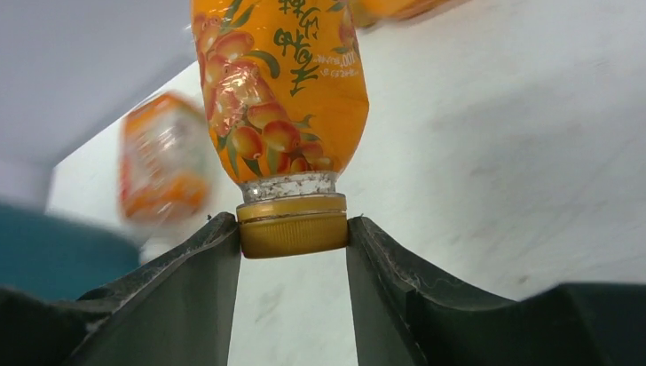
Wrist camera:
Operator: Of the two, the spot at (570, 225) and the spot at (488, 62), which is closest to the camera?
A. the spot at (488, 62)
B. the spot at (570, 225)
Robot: B
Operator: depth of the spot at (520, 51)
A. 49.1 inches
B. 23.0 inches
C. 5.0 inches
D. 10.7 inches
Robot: D
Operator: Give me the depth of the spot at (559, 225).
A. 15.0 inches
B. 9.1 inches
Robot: B
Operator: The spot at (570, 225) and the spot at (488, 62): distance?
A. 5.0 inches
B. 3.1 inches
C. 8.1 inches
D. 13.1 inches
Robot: A
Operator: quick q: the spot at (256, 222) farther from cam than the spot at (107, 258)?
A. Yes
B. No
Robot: B
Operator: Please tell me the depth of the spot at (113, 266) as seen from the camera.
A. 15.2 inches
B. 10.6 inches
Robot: A
